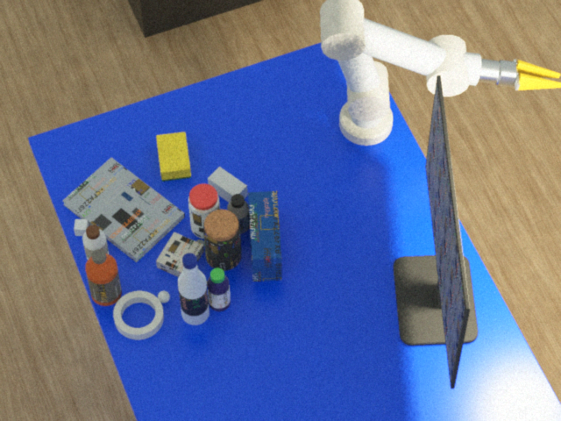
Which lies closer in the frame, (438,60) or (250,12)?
(438,60)

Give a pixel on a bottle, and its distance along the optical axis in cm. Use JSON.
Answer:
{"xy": [94, 240], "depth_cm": 343.8}

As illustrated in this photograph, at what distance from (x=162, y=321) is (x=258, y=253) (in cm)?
25.5

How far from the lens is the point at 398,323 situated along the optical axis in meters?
3.419

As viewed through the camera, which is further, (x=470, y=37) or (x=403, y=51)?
(x=470, y=37)

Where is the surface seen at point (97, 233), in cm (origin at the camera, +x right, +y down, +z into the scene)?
(-39.7, 5.0, 342.8)

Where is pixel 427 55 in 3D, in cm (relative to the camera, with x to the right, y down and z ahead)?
(32.3, -34.0, 346.6)

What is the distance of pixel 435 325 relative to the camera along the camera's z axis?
340.7 cm

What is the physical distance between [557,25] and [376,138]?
1392 mm

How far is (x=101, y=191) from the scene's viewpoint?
141.23 inches

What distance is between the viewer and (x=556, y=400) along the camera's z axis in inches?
130.76

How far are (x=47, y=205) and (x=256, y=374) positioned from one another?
1340mm

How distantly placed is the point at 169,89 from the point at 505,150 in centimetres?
101.0

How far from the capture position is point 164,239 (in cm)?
353.9

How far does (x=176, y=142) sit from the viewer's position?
363.2 centimetres

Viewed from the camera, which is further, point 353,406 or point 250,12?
point 250,12

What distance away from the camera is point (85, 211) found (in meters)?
3.559

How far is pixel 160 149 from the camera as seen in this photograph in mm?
3621
